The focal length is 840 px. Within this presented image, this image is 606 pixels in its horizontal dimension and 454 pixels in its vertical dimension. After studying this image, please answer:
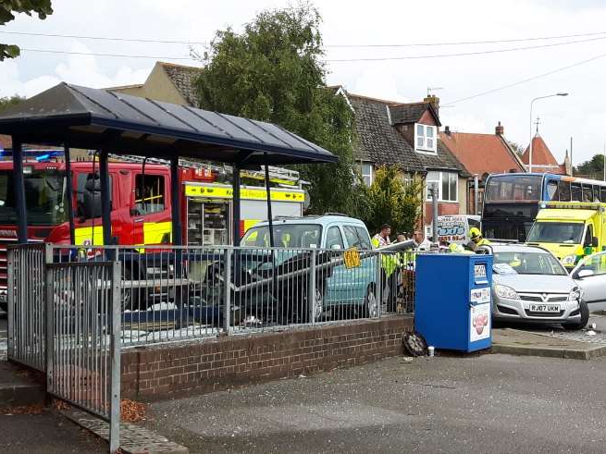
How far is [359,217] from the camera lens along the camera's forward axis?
108 feet

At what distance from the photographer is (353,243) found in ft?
45.5

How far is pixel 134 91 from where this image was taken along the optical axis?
135 ft

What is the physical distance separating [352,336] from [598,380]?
9.87 feet

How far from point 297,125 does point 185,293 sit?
18.8m

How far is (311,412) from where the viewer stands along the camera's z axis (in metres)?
7.83

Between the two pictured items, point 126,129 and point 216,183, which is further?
point 216,183

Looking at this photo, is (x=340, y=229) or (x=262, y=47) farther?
(x=262, y=47)

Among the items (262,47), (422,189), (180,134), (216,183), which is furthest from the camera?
(422,189)

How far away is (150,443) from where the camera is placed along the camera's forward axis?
632 centimetres

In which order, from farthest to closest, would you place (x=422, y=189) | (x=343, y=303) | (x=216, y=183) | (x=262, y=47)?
(x=422, y=189) → (x=262, y=47) → (x=216, y=183) → (x=343, y=303)

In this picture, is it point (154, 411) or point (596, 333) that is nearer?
point (154, 411)

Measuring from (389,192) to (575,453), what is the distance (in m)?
31.1

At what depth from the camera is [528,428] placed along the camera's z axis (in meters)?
7.48

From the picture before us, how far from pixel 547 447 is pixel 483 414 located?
3.96 feet

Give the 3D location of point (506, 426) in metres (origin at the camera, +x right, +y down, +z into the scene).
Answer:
(1.82, 1.79, 7.51)

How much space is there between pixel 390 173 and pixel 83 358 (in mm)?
32635

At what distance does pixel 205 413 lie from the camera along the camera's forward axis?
7.60m

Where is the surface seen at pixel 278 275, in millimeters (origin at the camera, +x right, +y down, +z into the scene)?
(-283, 546, 9525)

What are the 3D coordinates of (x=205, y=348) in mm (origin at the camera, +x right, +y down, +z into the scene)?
(-971, 1212, 8397)

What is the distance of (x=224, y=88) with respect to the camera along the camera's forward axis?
27360 millimetres

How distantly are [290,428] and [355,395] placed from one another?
5.48ft

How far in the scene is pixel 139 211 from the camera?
14.8 meters
